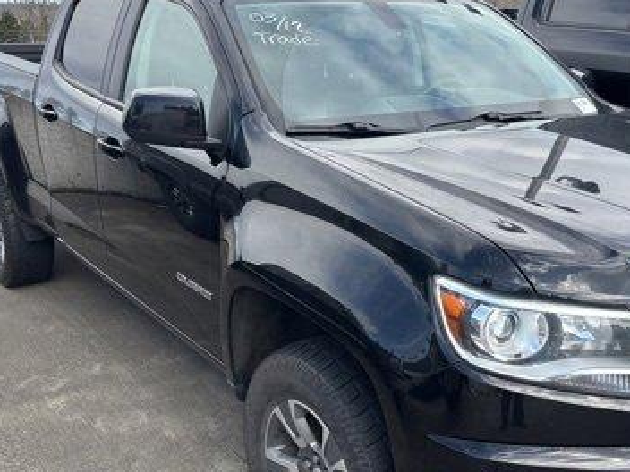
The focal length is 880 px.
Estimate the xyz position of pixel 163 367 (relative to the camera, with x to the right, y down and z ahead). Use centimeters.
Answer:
(-73, 64, 440)

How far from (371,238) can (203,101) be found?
3.71ft

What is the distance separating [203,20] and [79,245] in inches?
62.9

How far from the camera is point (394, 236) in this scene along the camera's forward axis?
218 centimetres

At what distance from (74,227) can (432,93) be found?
6.62 feet

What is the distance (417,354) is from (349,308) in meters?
0.26

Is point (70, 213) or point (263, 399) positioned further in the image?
point (70, 213)

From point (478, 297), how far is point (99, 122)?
2.38m

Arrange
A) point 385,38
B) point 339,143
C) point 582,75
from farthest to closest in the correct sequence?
point 582,75, point 385,38, point 339,143

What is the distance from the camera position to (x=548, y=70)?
3.66 metres

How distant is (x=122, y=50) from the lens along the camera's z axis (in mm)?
3869

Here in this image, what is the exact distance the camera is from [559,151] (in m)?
2.77

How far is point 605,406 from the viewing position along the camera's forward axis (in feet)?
6.23

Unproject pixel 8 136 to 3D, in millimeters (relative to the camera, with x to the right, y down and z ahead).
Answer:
(-1702, -554, 5108)

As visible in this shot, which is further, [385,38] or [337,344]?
[385,38]

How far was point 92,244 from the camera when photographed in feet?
13.8

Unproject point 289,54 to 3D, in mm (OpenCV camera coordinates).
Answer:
(-89, -640, 3138)

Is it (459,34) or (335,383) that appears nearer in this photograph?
(335,383)

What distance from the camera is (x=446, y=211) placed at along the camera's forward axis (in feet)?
7.15

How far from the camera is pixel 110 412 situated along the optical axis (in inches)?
156

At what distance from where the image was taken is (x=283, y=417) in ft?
8.63

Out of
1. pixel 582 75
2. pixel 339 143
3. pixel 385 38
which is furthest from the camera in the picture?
pixel 582 75

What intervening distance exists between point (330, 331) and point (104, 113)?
1.94m
